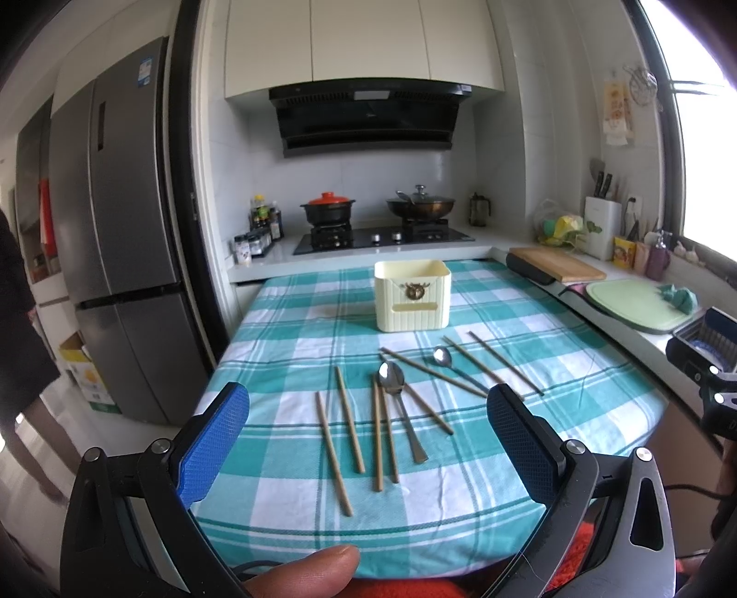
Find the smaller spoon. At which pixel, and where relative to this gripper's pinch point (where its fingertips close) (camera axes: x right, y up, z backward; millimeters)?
(449, 364), offset (150, -72, -360)

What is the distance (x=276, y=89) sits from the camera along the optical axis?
0.873 metres

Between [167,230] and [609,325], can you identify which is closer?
[609,325]

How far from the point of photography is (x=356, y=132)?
47.35 inches

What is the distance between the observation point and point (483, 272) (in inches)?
36.45

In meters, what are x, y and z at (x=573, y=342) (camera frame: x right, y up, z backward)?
(0.451, -0.083, -0.498)

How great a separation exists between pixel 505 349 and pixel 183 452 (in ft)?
1.853

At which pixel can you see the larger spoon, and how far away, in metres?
(400, 405), 0.413 metres

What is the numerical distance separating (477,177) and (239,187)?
1.274 metres

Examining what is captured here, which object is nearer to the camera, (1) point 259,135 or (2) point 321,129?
(2) point 321,129

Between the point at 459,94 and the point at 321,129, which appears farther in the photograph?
the point at 321,129

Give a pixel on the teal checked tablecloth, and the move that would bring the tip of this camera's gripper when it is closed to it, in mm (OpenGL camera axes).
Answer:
(295, 331), offset (-164, -28, -513)

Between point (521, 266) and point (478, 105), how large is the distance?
3.458 feet

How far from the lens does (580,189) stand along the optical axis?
870mm

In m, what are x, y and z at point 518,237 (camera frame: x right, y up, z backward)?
(0.707, 0.315, -1.165)

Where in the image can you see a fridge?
(120, 230)

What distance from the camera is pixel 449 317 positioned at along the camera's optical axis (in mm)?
659

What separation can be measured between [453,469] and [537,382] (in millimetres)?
236

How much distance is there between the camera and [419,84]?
0.928m

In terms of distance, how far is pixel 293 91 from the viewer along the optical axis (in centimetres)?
89.1

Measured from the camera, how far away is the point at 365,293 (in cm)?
82.2

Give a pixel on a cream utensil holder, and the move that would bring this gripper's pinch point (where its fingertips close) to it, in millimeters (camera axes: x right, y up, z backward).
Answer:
[412, 295], offset (95, 55, -445)
